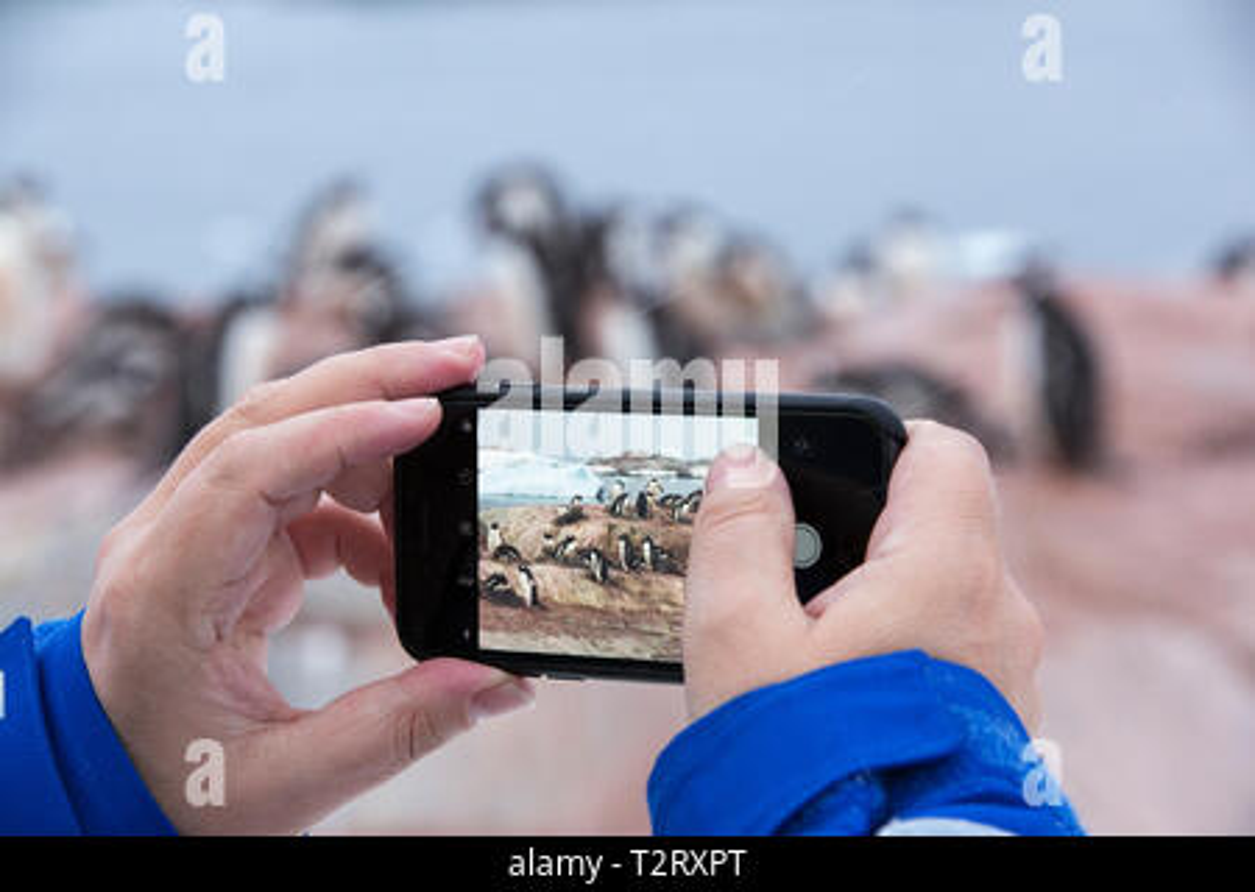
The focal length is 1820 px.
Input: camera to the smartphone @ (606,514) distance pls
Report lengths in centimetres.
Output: ~48.4 centimetres
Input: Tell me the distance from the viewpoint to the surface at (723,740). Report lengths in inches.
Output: ~15.2 inches
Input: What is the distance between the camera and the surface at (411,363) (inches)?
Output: ~18.7 inches
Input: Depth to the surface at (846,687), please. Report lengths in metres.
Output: ~0.381 metres
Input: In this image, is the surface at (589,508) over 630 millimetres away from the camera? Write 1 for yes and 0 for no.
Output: 0
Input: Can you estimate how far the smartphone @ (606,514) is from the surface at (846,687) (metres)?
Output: ~0.120 metres
